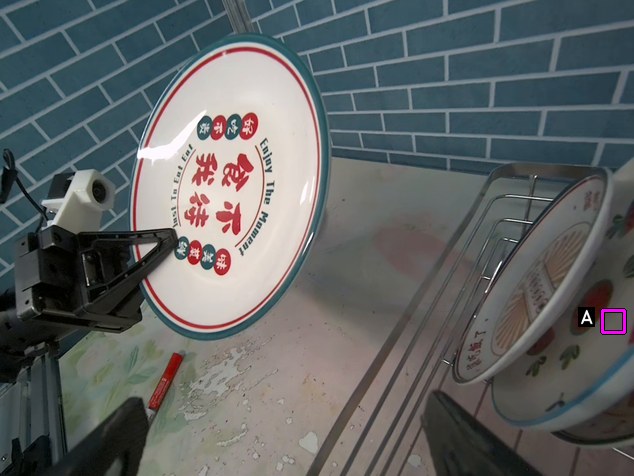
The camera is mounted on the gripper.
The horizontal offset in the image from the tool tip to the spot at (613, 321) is 7.5 inches to the right.
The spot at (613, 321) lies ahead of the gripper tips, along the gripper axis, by 2.5 inches.
